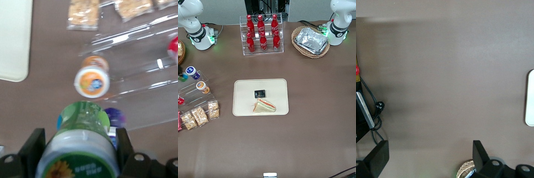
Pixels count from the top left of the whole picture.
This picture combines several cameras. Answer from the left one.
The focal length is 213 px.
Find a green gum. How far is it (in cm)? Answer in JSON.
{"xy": [79, 151], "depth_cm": 12.4}
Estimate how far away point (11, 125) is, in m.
0.599
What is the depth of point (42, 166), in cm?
12.4
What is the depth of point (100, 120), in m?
0.174
